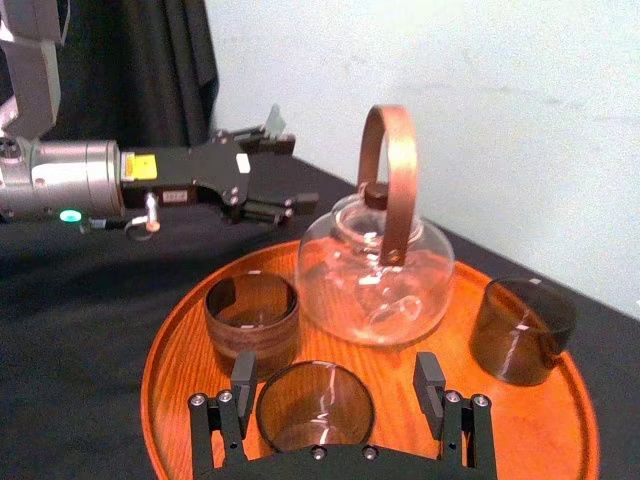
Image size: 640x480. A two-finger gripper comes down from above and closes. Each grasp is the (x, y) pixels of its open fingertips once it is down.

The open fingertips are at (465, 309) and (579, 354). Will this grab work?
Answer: Yes

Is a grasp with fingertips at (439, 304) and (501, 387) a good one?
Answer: No

